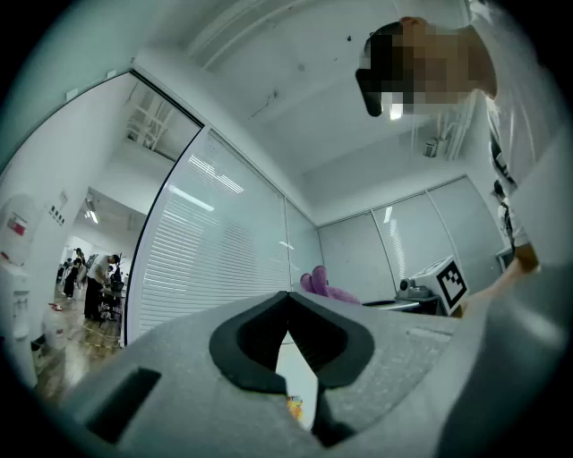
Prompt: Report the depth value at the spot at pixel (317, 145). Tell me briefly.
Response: Roughly 2.58 m.

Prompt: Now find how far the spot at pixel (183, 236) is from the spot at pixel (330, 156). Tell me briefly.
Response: Around 3.22 m.

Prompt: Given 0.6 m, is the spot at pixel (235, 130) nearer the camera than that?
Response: no

